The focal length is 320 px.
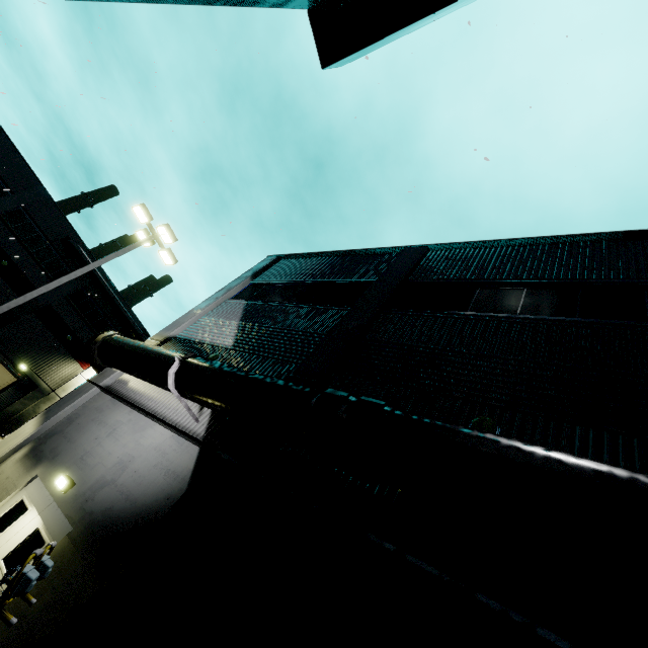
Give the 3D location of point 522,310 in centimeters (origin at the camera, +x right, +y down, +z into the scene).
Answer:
(496, -34, 807)

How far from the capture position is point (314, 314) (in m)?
11.0

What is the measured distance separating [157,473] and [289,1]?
8700 millimetres

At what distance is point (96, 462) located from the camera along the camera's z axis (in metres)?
8.05

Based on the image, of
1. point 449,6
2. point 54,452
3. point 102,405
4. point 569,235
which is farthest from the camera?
point 102,405

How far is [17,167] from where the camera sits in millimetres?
27812

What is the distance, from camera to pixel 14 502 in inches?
309

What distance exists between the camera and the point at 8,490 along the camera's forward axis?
323 inches

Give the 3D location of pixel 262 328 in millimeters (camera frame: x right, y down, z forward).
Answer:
(-2136, 159, 11297)

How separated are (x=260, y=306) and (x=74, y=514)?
26.9 ft

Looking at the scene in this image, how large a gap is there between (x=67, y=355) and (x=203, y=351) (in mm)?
29263

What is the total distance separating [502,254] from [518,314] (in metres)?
3.29

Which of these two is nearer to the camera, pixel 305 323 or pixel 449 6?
pixel 449 6

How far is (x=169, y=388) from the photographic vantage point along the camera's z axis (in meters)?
7.57

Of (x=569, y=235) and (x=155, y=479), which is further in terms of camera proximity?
(x=569, y=235)

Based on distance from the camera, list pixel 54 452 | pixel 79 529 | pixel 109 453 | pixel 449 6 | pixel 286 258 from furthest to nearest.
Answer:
pixel 286 258 > pixel 54 452 > pixel 109 453 > pixel 79 529 > pixel 449 6

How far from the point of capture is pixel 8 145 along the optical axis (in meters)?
27.3

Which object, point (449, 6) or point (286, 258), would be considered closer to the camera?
point (449, 6)

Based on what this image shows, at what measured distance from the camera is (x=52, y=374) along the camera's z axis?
3081cm

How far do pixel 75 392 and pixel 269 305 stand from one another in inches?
288

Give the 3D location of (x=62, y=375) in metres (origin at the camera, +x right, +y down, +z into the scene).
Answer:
(-25.40, 4.96, 31.44)

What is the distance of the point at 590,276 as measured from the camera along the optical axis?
8.14 meters

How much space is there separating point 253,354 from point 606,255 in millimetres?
10228
